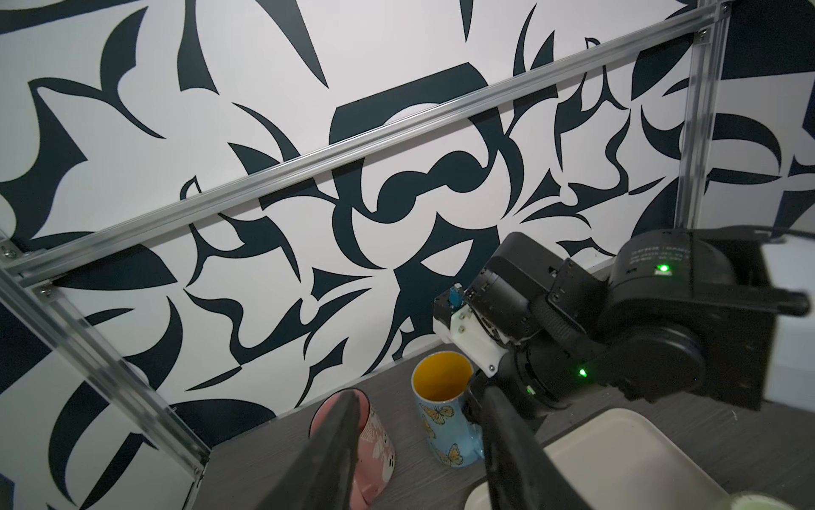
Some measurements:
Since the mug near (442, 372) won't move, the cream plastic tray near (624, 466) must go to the left in the image to meet it.
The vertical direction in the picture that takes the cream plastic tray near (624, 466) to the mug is up.
